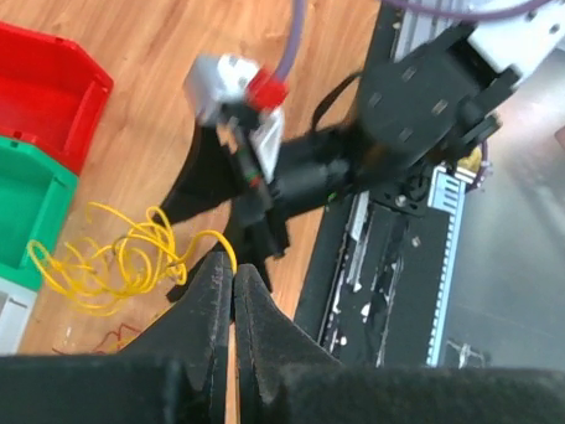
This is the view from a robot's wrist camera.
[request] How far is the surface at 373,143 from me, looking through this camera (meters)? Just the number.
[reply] 0.323
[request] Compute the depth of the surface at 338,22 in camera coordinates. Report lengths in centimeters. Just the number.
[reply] 72.7
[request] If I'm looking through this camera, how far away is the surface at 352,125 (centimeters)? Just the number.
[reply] 33.8
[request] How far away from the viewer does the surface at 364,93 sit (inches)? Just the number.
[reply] 12.6
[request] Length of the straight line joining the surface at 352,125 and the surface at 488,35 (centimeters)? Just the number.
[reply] 12.3
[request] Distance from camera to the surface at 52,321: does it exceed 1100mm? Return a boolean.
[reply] False
